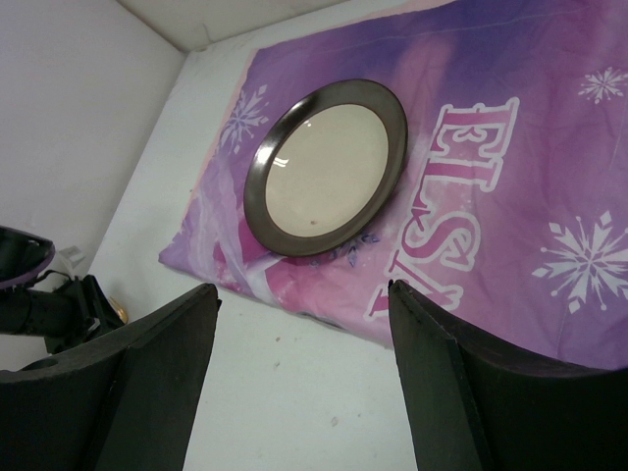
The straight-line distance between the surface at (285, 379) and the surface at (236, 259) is 161mm.
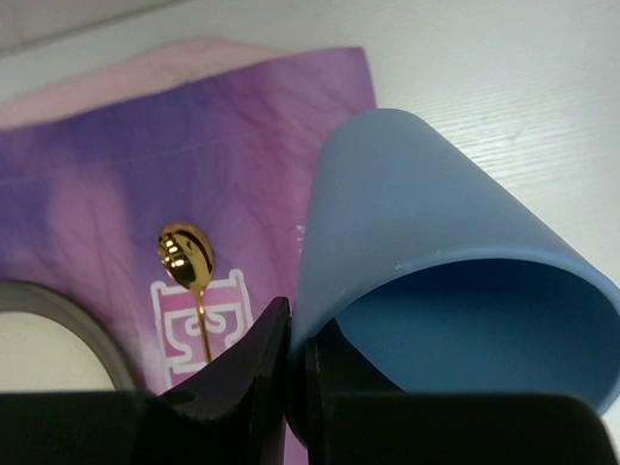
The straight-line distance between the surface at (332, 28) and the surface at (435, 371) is 268mm.
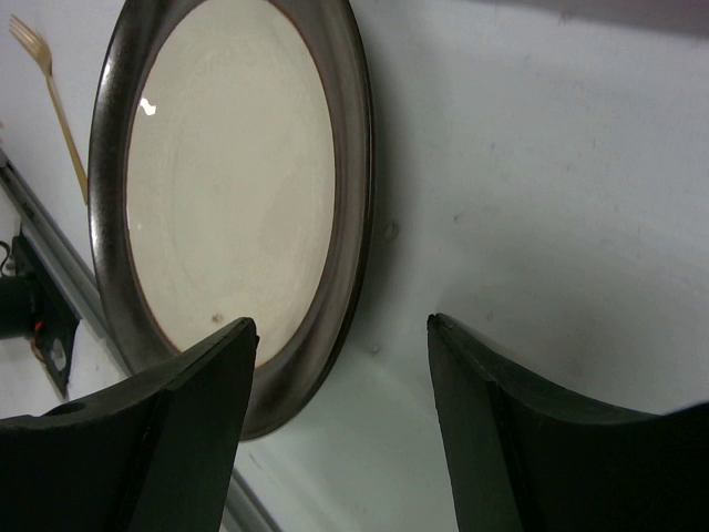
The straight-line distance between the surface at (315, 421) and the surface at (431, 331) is 79mm.
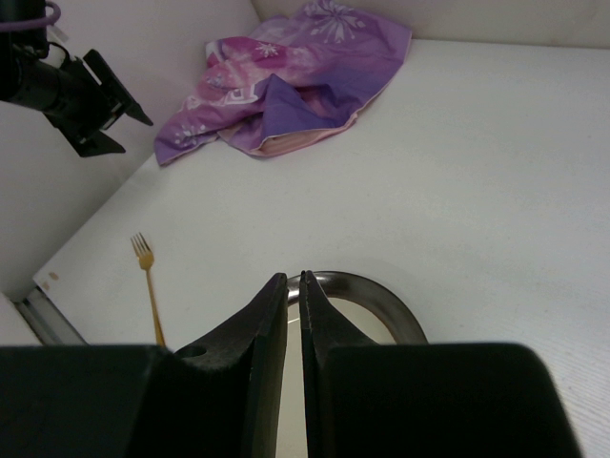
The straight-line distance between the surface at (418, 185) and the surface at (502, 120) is 142mm.
